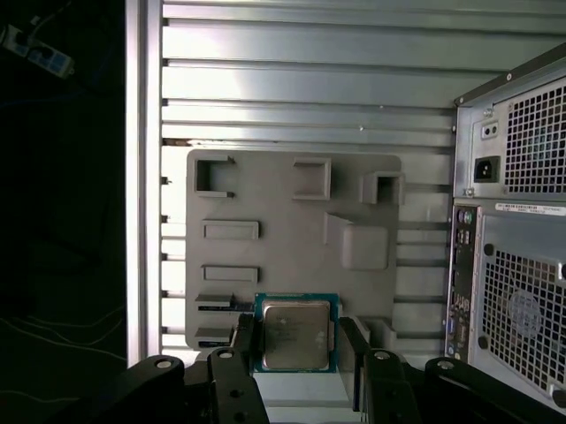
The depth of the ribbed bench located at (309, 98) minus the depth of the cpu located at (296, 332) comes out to 20.1cm.
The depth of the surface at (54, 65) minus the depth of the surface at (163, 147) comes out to 77.6cm.
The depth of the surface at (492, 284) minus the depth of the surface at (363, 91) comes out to -6.7cm.
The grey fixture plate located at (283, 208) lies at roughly 35.6cm from the camera.
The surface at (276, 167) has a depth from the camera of 35.4cm.
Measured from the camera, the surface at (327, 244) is 35.7cm away.
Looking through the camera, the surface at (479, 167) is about 33.2cm away.
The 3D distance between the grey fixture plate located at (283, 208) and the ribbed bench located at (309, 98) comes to 11.5cm.
